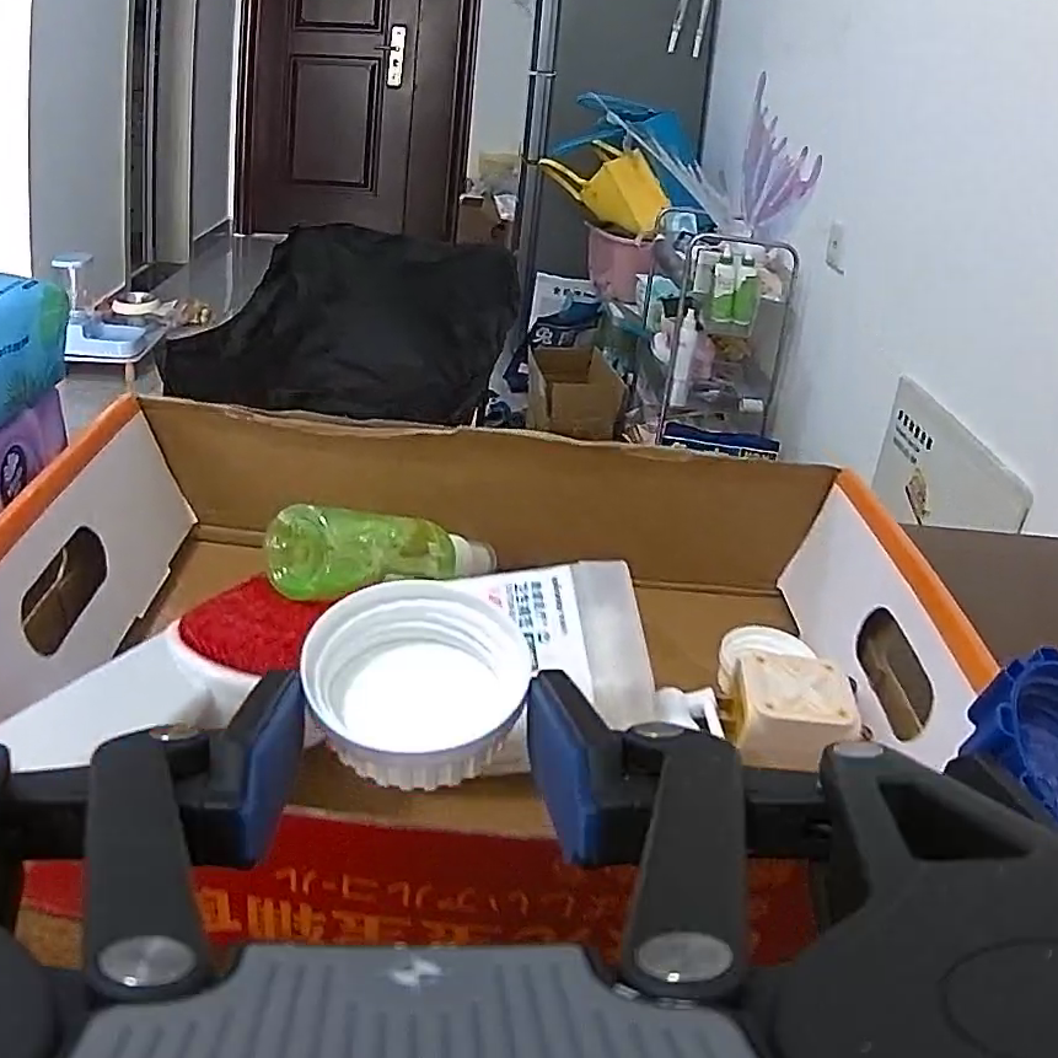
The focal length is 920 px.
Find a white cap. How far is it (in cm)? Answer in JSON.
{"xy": [413, 670], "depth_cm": 16.0}
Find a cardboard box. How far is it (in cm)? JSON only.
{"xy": [578, 393], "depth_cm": 211.5}
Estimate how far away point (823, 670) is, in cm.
30.2
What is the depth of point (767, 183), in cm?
200.3
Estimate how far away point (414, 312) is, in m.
1.584
